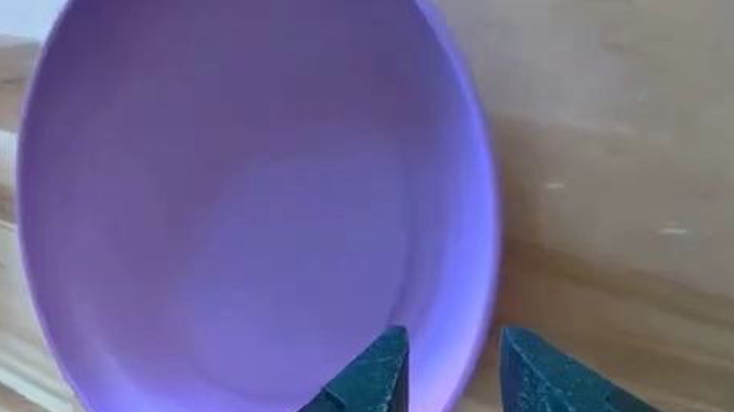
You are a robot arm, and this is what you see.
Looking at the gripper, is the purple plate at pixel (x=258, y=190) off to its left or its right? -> Hmm, left.
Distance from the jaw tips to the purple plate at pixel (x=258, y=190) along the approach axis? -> The purple plate at pixel (x=258, y=190): 90 mm.
